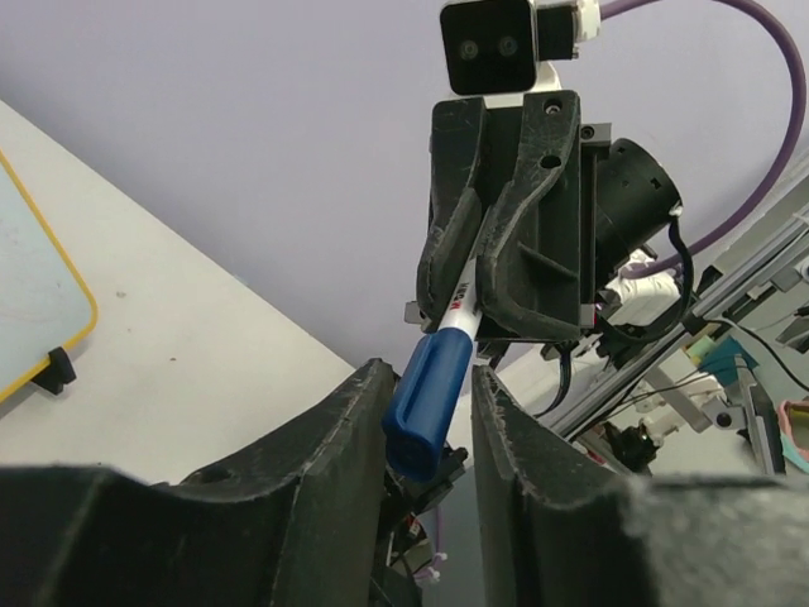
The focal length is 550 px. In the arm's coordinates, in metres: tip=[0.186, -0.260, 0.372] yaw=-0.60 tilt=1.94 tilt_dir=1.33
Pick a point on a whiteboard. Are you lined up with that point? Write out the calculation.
Whiteboard: pixel (5, 306)
Going straight down, the gripper lands at: (428, 372)
Gap right in the image: about -0.201 m
Gap up in the image: about 0.255 m
Image right, in the arm's axes = (cos(yaw), sin(yaw)) = (cos(-0.60), sin(-0.60)) = (0.825, -0.565)
Image up, in the arm's axes = (-sin(yaw), cos(yaw)) = (0.565, 0.825)
Move = gap right * image right + gap up * image up = -0.201 * (0.825, -0.565) + 0.255 * (0.565, 0.825) = (-0.022, 0.324) m
Target = tip + move = (0.186, -0.260) + (-0.022, 0.324) = (0.164, 0.064) m
Distance to move = sqrt((-0.022)^2 + 0.324^2) = 0.325 m
Lined up (within 0.02 m)? 0.325 >= 0.02, so no
